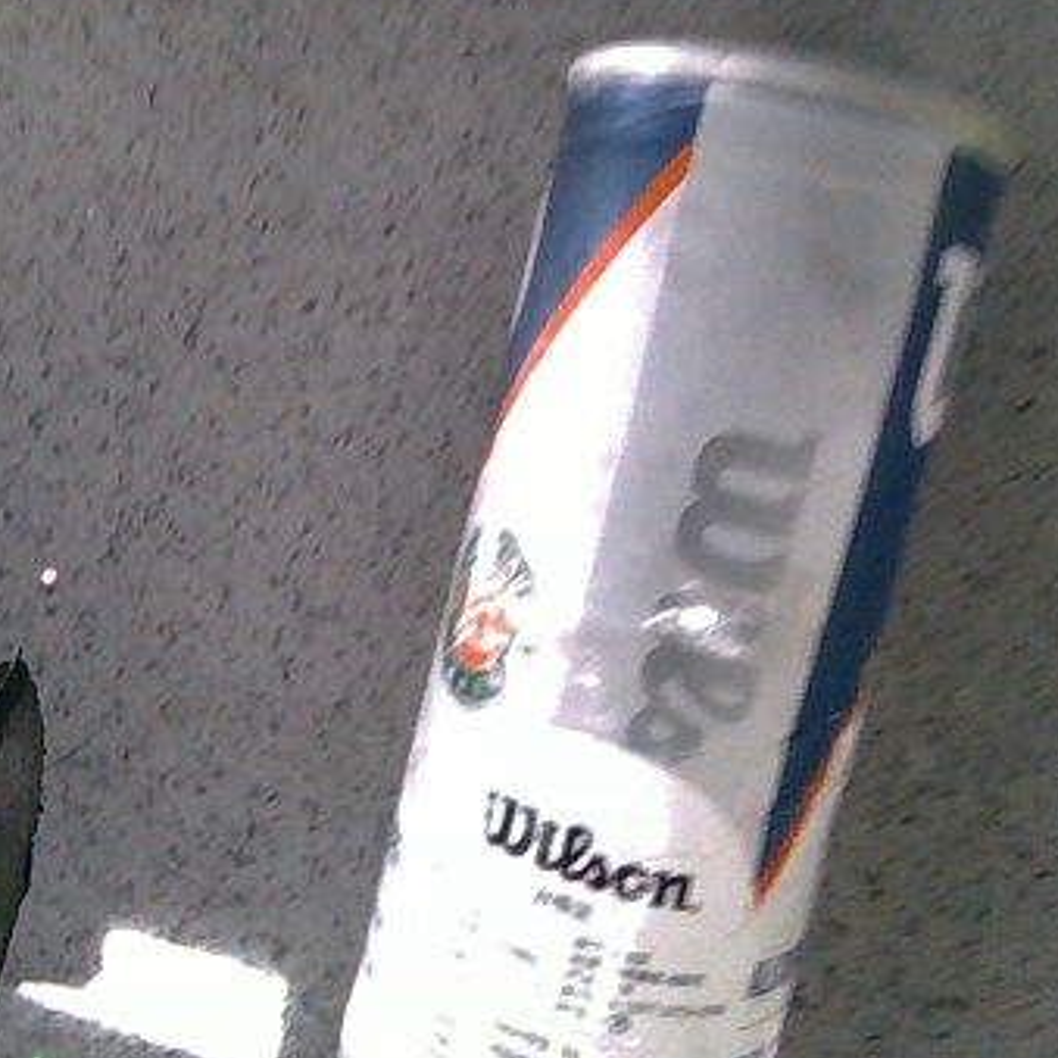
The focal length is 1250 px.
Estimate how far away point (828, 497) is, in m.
0.18
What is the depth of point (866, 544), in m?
0.18
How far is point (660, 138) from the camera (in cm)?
18.5
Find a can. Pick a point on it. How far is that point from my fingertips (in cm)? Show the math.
Where the fingertips would meet: at (529, 703), depth ≈ 10.0 cm
Can: at (759, 238), depth ≈ 17.9 cm
Ahead = object depth - fingertip depth = 17.9 - 10.0 = 7.9 cm
Right of the fingertips ≈ 3.9 cm
Down from the fingertips ≈ -4.9 cm
Distance = √(ahead² + right² + down²) = √(7.9² + 3.9² + (-4.9)²) = 10.1 cm
